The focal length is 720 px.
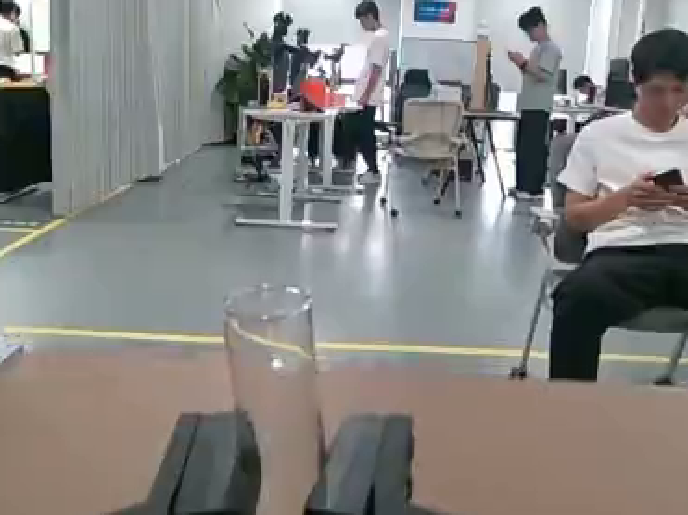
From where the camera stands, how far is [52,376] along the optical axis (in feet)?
2.011

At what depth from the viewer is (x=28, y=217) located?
4570 millimetres

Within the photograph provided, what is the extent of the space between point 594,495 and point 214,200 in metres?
4.956

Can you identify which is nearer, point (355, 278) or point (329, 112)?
point (355, 278)

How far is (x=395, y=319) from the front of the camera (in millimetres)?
3056

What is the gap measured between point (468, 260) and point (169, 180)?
308.1cm

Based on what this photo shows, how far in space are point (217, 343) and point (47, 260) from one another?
1.476 metres

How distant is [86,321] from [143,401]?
2.464 m

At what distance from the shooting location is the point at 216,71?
736.9 centimetres

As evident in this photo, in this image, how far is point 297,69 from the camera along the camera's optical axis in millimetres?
4877

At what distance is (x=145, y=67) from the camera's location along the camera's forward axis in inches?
224.89

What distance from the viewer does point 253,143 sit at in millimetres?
6396

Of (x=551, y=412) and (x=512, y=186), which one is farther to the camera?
(x=512, y=186)

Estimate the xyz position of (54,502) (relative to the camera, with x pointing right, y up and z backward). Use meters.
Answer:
(-0.179, -0.152, -0.445)

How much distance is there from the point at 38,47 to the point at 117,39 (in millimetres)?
1791

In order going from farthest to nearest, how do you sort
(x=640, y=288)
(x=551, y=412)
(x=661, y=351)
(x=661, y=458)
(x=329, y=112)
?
1. (x=329, y=112)
2. (x=661, y=351)
3. (x=640, y=288)
4. (x=551, y=412)
5. (x=661, y=458)

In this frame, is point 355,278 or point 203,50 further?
point 203,50

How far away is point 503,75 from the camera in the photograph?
6743 mm

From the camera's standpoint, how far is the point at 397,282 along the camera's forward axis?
3.548 metres

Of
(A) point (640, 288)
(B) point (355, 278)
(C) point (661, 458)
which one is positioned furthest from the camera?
(B) point (355, 278)

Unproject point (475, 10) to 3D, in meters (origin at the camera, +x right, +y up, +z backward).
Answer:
(1.228, 2.318, -6.617)

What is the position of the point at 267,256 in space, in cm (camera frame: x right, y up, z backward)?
(-41.3, 0.8, -389.5)

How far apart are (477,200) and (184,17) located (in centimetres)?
315.0
